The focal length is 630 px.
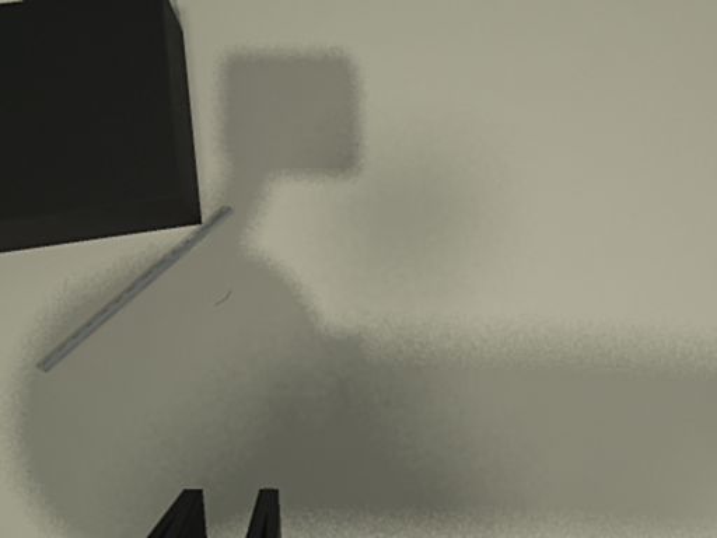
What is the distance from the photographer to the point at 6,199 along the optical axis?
0.639 feet

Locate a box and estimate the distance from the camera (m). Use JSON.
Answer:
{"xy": [93, 122], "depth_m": 0.201}

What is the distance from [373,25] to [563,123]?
0.08 m

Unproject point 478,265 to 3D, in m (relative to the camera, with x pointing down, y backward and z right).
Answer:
(-0.001, -0.221, 0.042)

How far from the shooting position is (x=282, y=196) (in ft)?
0.74

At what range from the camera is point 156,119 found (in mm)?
202

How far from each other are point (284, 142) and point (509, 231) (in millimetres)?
88

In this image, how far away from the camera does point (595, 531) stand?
0.658ft

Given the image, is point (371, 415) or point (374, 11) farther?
point (374, 11)

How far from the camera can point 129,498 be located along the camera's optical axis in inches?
7.95

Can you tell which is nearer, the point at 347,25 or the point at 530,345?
the point at 530,345

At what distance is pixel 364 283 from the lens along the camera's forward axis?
0.720ft

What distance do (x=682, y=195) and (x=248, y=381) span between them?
169 millimetres

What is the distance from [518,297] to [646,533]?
0.09 meters

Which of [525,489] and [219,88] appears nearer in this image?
[525,489]

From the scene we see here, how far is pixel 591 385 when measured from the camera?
0.21 meters

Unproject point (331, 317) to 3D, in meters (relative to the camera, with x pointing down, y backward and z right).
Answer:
(0.017, -0.217, -0.009)

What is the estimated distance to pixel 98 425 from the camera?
0.681 feet
